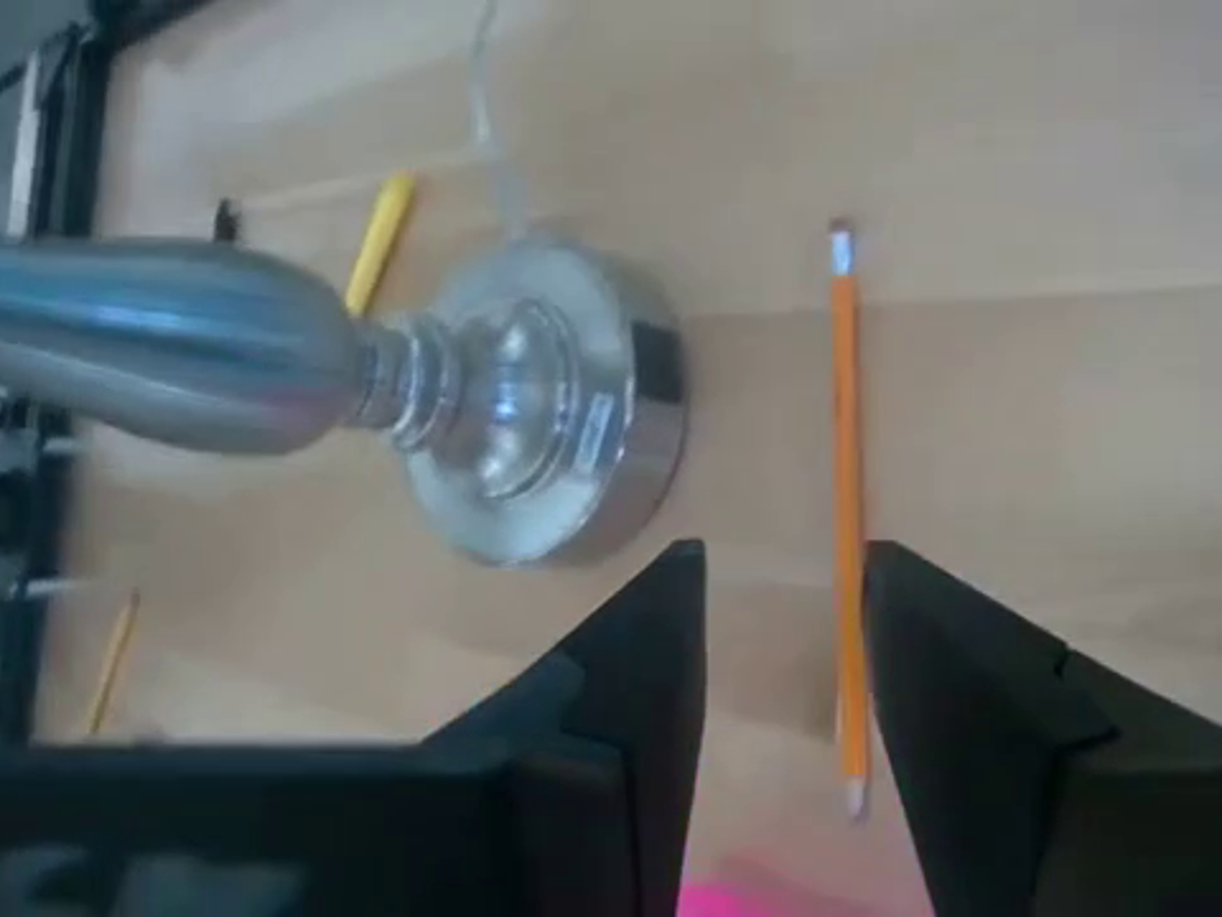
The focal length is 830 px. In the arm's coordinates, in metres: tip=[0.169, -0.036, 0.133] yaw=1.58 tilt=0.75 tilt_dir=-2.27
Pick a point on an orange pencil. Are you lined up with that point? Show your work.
Orange pencil: pixel (846, 500)
Where the gripper would land if lowered vertically: (1055, 572)
Offset right in the picture ≈ -0.062 m
Offset up in the picture ≈ 0.022 m
Picture right, in the arm's axes = (cos(yaw), sin(yaw)) = (cos(1.58), sin(1.58)) = (-0.009, 1.000)
Picture up, in the arm's axes = (-sin(yaw), cos(yaw)) = (-1.000, -0.009)
Move = offset right × picture right + offset up × picture up = -0.062 × (-0.009, 1.000) + 0.022 × (-1.000, -0.009) = (-0.021, -0.062) m
Target = tip + move = (0.169, -0.036) + (-0.021, -0.062) = (0.148, -0.098) m
Length of the move = √((-0.021)² + (-0.062)²) = 0.065 m
Lined up (within 0.02 m)? 0.065 ≥ 0.02, so no
